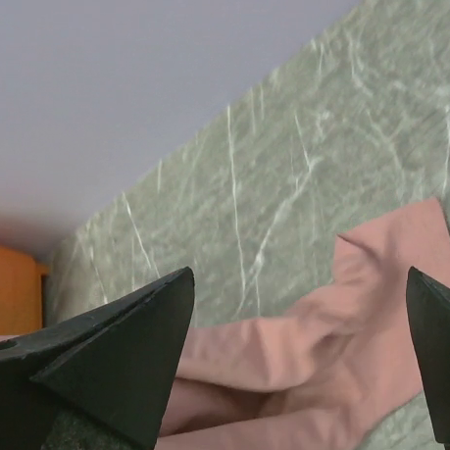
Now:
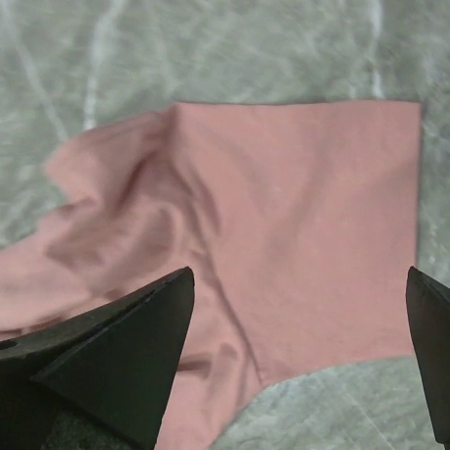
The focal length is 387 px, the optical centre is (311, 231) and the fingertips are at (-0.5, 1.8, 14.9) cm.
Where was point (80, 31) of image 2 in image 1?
[271, 205]
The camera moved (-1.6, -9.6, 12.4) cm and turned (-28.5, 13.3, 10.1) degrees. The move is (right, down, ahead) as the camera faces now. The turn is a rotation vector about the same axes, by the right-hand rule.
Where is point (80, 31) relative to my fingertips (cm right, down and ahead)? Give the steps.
Match in image 1: (271, 205)
Lens distortion: too large to triangulate
Depth: about 27.7 cm
Right of the camera: about -16.8 cm
Down from the camera: about -14.5 cm
Offset = (right, down, depth) - fingertips = (-16.8, -14.5, 27.7) - (-0.5, 1.8, 14.9) = (-16.3, -16.3, 12.8) cm
Between the fingers? no
